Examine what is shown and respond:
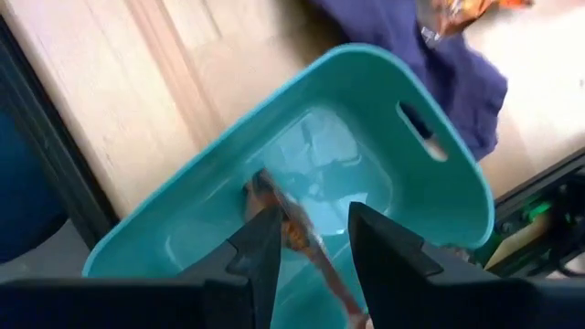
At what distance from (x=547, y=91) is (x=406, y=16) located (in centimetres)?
17.5

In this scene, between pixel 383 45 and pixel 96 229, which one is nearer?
pixel 383 45

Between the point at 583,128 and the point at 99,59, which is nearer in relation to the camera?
the point at 99,59

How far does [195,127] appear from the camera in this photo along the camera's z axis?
221mm

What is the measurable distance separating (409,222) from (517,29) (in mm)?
201

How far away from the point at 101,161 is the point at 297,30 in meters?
0.176

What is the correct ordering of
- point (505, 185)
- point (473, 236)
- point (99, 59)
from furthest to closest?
point (505, 185)
point (99, 59)
point (473, 236)

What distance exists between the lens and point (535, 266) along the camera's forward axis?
25.5 centimetres

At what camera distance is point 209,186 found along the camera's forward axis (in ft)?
0.725

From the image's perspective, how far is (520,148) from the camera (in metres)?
0.268

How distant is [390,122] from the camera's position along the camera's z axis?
0.215 m

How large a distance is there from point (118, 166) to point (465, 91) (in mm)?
265

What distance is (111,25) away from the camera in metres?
0.209

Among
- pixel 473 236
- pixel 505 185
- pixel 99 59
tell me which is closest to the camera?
pixel 473 236

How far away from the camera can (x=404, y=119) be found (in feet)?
0.680

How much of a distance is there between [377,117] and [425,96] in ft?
0.197

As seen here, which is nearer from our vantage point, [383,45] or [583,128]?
[383,45]

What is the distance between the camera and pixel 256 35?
22.5cm

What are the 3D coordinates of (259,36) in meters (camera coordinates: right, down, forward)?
(-0.024, -0.097, 0.225)

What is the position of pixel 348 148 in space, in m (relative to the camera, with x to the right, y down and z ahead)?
(0.046, -0.012, 0.239)

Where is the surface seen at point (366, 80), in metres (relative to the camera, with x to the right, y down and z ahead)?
(0.048, -0.053, 0.190)

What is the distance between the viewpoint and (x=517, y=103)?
26.6 cm

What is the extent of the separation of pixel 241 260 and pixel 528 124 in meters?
0.312
